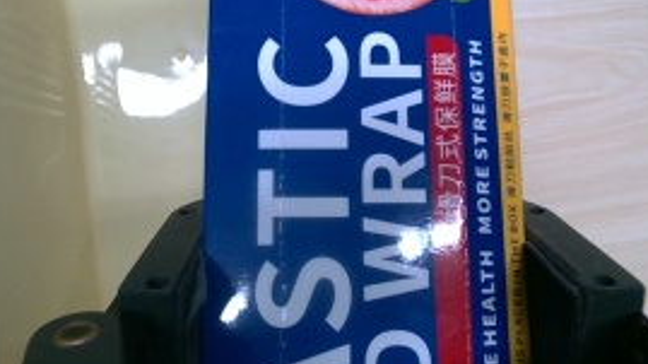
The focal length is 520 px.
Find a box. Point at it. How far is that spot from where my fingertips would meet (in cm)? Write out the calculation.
Where the fingertips would meet: pixel (350, 237), depth ~ 11.4 cm
Box: pixel (355, 213), depth ~ 8.5 cm
Forward = object depth - fingertip depth = 8.5 - 11.4 = -2.9 cm
Right of the fingertips ~ -0.2 cm
Down from the fingertips ~ -0.6 cm
Distance = sqrt(forward**2 + right**2 + down**2) = sqrt((-2.9)**2 + (-0.2)**2 + (-0.6)**2) = 3.0 cm
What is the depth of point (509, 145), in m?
0.088
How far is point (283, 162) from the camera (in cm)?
8.6
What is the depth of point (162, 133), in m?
0.352
